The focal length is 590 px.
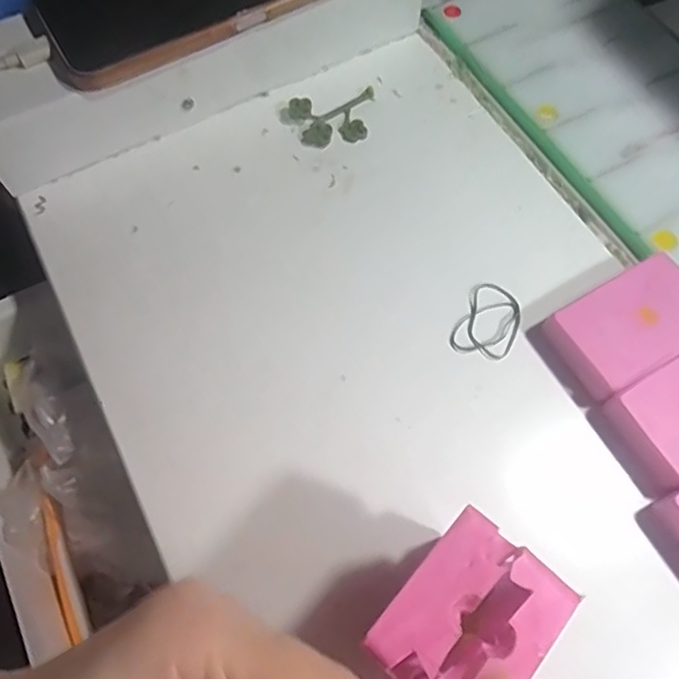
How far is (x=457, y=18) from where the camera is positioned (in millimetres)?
358

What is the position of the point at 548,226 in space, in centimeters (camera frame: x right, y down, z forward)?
(10.9, -5.9, 30.5)

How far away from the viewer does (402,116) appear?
33.2 centimetres

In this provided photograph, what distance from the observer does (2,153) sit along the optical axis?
287 mm

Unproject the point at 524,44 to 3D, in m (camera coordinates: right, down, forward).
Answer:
(0.108, -0.172, 0.343)

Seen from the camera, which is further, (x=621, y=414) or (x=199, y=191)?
(x=199, y=191)

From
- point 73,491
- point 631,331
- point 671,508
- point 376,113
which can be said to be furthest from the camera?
point 376,113

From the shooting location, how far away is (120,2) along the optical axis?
32.3cm

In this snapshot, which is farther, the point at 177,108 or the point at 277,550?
the point at 177,108

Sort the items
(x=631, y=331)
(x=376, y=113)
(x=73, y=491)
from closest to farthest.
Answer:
(x=631, y=331), (x=73, y=491), (x=376, y=113)

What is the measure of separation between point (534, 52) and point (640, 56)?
61 millimetres

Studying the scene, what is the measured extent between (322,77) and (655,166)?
19.1cm

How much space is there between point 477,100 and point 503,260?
10.8 cm

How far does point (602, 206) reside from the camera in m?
0.306

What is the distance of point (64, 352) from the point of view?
323 millimetres

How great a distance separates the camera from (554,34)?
0.348 metres

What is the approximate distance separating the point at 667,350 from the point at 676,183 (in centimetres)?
10.3

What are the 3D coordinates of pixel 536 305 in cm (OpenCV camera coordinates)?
(9.5, -1.6, 28.4)

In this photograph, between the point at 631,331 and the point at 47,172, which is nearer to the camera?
the point at 631,331

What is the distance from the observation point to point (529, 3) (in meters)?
0.359

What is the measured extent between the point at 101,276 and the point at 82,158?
7.0cm

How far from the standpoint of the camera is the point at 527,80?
1.098ft
